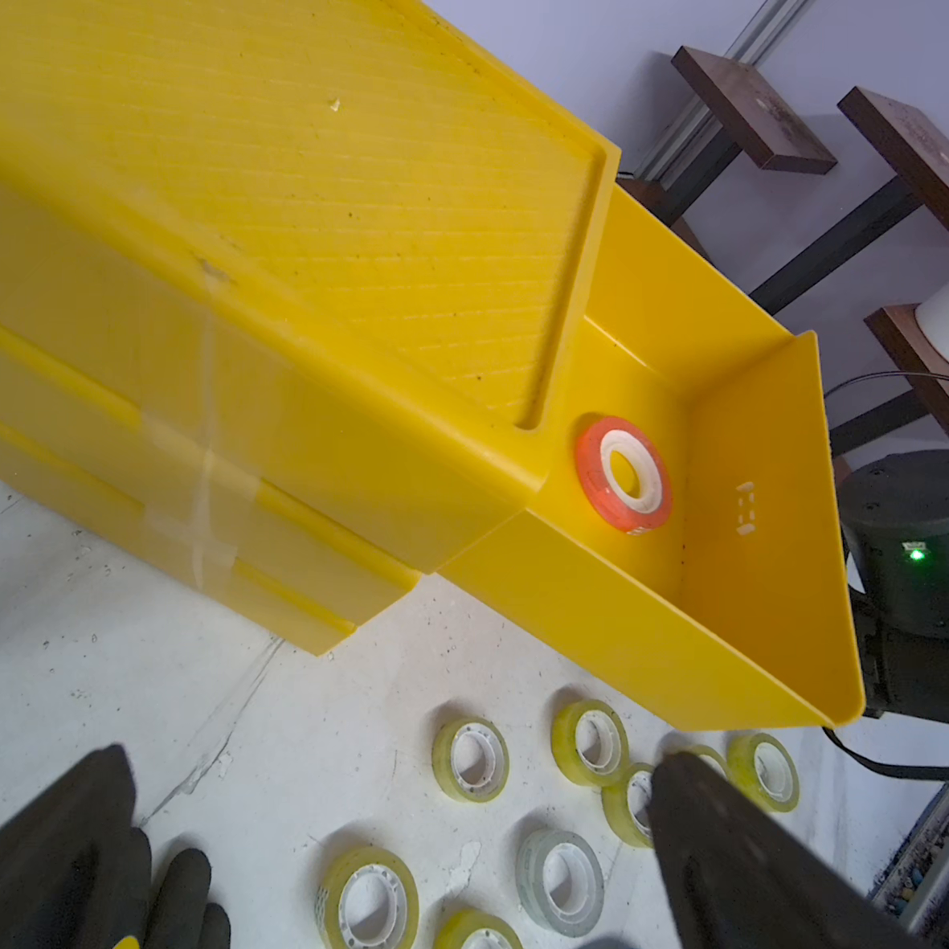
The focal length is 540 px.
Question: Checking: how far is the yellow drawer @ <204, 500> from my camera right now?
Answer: 8.1 in

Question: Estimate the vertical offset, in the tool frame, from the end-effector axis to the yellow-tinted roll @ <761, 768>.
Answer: Down: 10.5 in

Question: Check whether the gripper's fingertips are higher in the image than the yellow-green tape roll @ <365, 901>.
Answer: Yes

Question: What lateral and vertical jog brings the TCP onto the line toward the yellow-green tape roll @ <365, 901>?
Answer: Left: 0.7 in, down: 8.7 in

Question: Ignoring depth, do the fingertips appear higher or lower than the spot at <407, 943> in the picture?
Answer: Higher

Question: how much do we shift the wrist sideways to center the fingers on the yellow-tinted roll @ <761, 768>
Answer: Right: 10.4 in

